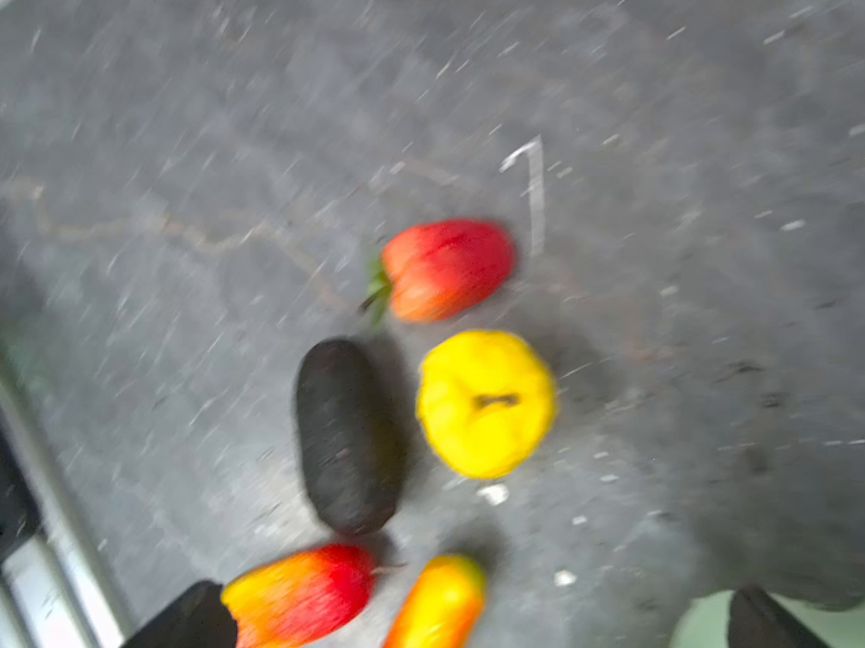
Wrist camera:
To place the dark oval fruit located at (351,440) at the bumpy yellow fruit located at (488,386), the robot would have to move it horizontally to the right in the image.
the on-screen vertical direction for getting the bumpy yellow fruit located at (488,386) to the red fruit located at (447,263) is up
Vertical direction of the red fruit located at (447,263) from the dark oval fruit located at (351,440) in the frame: up
